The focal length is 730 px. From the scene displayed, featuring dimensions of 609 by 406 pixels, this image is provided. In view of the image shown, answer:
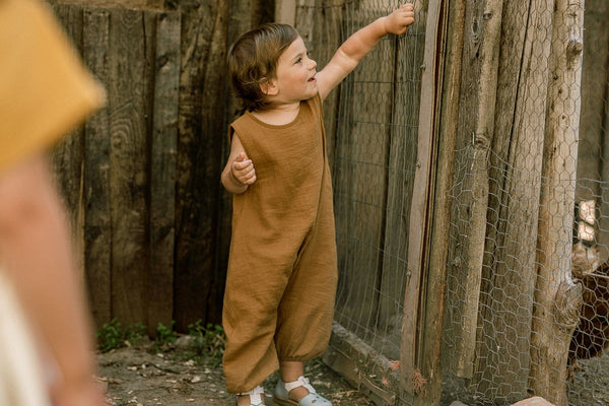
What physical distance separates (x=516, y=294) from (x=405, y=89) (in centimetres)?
100

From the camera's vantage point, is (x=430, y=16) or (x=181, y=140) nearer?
(x=430, y=16)

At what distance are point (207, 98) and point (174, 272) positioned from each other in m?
0.99

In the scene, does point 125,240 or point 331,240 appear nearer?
point 331,240

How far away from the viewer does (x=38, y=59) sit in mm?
847

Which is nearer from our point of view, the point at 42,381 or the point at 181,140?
the point at 42,381

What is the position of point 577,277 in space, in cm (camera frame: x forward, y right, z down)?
(326, 122, 33)

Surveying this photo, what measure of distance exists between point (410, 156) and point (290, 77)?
0.62m

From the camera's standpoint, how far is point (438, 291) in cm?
296

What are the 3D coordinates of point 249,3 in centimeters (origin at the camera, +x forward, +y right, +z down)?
(400, -30, -110)

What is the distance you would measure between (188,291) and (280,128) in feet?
4.71

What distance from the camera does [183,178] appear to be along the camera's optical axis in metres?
4.00

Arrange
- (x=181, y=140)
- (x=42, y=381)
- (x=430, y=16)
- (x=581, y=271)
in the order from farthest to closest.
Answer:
(x=181, y=140), (x=581, y=271), (x=430, y=16), (x=42, y=381)

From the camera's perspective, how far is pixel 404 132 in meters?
3.20

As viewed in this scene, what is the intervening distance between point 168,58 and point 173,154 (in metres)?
0.51

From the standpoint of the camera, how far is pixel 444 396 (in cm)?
323

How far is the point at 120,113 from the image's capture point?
389cm

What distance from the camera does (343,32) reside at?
143 inches

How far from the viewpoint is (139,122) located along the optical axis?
3922 mm

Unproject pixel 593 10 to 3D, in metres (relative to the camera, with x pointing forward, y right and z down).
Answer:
(5.20, 2.07, -1.38)

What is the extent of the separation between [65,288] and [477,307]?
7.34 feet

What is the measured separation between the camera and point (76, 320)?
871 mm

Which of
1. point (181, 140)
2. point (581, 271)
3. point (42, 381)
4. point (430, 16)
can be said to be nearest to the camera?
point (42, 381)
